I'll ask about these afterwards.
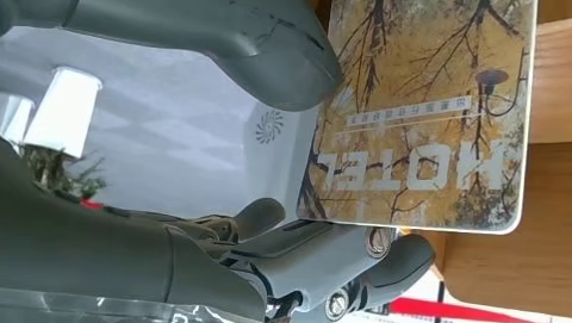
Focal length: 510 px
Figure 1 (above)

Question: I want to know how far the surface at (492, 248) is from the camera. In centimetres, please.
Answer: about 19.6 centimeters

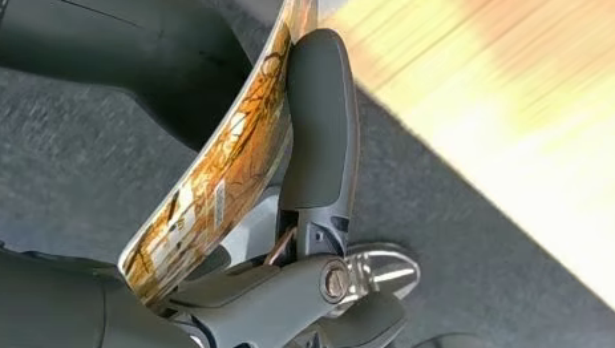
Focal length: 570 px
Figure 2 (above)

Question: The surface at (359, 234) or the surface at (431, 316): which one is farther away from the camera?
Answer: the surface at (431, 316)

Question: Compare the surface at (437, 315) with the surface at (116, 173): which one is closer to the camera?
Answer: the surface at (116, 173)

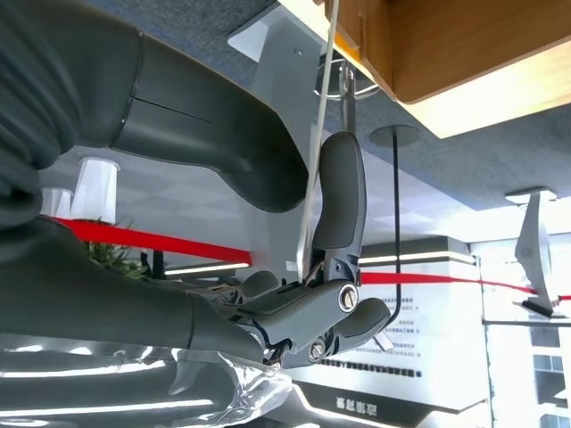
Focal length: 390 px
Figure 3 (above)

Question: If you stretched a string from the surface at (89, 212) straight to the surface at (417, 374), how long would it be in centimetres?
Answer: about 443.4 centimeters

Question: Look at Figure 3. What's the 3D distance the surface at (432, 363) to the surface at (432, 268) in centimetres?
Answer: about 123.9 centimeters

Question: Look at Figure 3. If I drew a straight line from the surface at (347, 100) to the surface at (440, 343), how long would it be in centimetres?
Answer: about 432.2 centimeters

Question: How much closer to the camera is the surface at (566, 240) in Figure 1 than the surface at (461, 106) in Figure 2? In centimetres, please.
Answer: 5.3 centimeters

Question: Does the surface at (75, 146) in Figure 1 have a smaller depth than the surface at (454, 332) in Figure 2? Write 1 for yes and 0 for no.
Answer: 0

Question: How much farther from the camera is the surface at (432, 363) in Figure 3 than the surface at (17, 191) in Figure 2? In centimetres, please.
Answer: 366.1 centimeters

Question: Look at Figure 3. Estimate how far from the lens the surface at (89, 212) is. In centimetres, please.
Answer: about 267.6 centimeters

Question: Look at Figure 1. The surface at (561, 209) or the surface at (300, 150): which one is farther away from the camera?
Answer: the surface at (300, 150)

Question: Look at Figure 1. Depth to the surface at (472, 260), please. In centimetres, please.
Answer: about 20.0 centimeters

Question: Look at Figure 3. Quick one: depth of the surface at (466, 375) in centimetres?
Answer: about 484.0 centimeters

